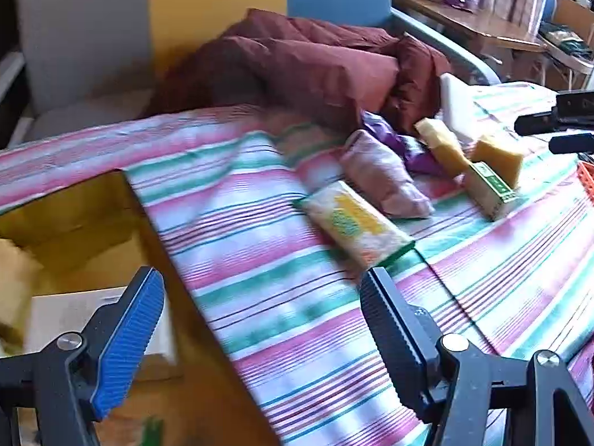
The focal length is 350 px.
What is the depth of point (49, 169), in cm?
35.8
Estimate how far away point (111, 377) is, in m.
0.07
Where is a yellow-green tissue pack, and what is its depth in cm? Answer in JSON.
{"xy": [354, 226], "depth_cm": 28.5}
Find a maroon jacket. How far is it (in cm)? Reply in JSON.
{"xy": [314, 63], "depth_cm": 41.1}
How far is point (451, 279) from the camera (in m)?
0.26
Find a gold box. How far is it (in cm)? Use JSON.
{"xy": [209, 387], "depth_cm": 19.9}
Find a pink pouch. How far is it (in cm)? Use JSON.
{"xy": [382, 174], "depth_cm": 31.7}
